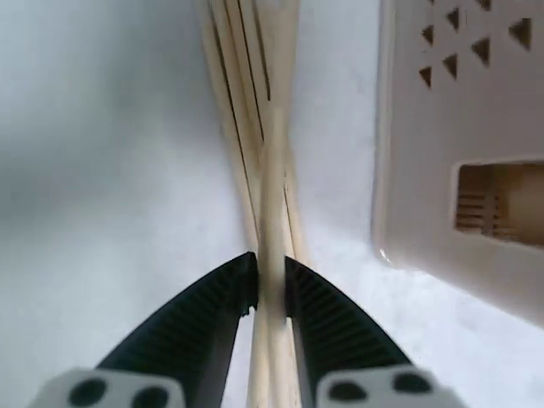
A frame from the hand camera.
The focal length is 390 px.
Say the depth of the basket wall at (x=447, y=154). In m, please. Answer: About 0.142 m from the camera.
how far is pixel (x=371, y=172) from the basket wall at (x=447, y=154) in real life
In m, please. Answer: About 0.051 m apart.
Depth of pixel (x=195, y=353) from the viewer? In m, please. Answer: 0.088 m or so.
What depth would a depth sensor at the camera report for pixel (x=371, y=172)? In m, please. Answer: Its depth is about 0.191 m.
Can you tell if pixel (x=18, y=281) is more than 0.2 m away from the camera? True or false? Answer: False.
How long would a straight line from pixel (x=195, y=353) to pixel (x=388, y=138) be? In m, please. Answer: Roughly 0.139 m in a straight line.
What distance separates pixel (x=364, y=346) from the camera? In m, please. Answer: Roughly 0.090 m from the viewpoint.
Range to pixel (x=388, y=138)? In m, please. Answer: Approximately 0.186 m.
